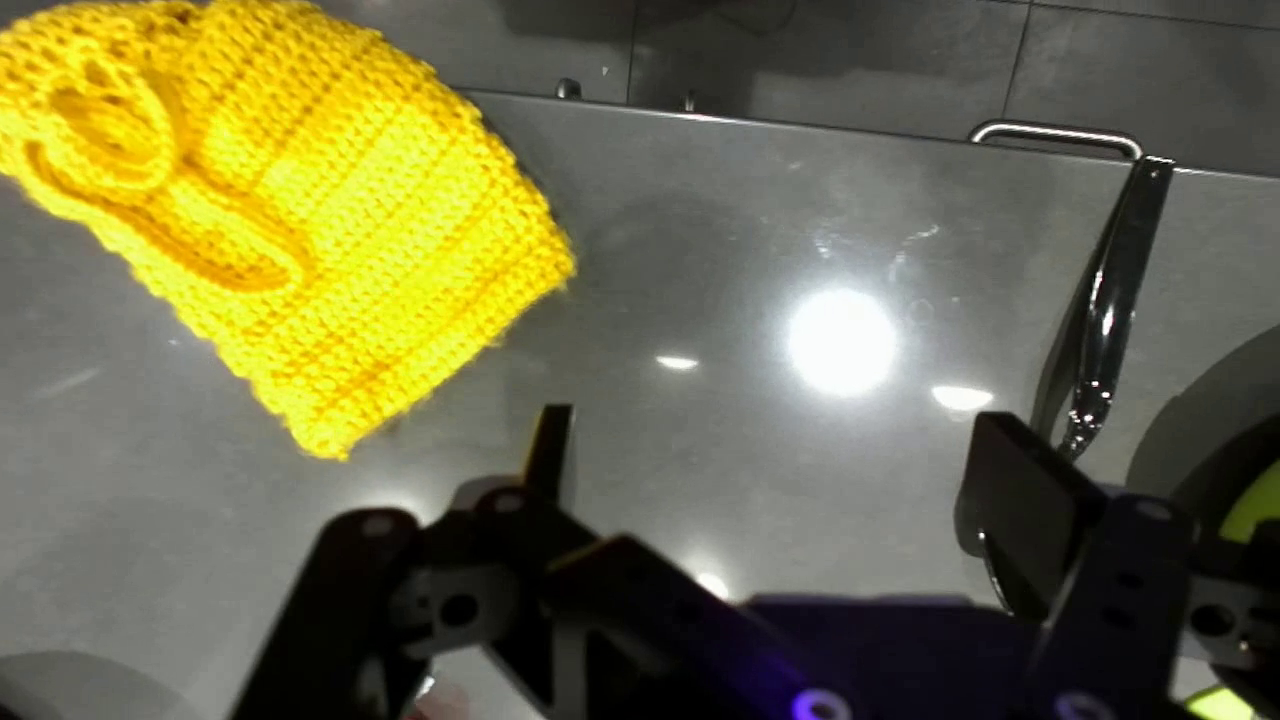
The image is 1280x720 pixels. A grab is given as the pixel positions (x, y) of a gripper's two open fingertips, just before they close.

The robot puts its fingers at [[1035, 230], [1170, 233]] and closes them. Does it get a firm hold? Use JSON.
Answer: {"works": false, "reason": "misses"}

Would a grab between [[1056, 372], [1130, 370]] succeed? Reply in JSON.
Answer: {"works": true}

